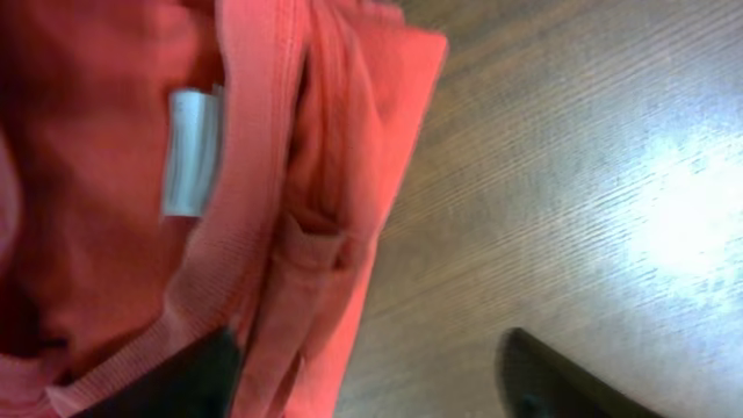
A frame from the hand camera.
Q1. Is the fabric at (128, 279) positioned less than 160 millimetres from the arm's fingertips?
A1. yes

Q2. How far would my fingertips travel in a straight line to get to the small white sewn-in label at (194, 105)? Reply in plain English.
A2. About 78 millimetres straight-line.

